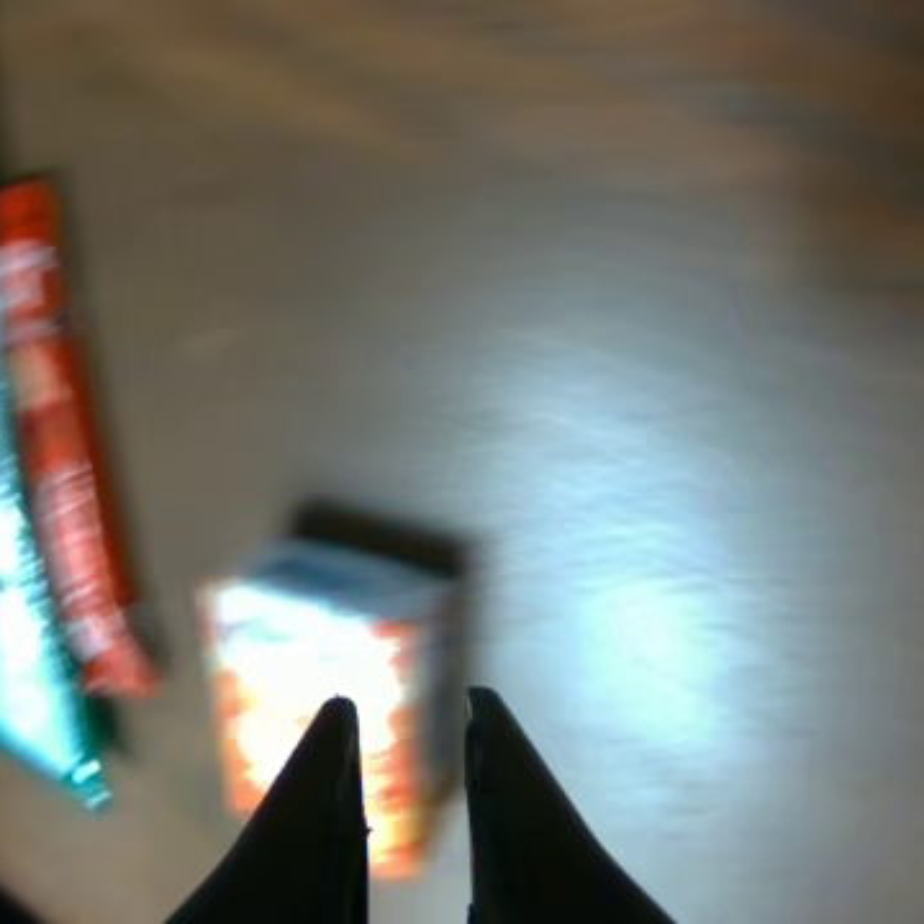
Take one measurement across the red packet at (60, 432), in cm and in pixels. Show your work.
Real span: about 15.7 cm
Endpoints: (9, 186), (114, 691)
Apparent span = sqrt((114 - 9)^2 + (691 - 186)^2) = 516 px
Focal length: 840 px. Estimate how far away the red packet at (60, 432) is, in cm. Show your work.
Depth = focal length * real span / apparent span = 840 * 15.7 / 516 = 25.6 cm
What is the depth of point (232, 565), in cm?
23.1
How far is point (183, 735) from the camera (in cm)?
27.5
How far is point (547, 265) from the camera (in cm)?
15.5
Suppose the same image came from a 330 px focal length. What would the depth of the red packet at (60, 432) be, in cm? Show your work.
Depth = focal length * real span / apparent span = 330 * 15.7 / 516 = 10.0 cm
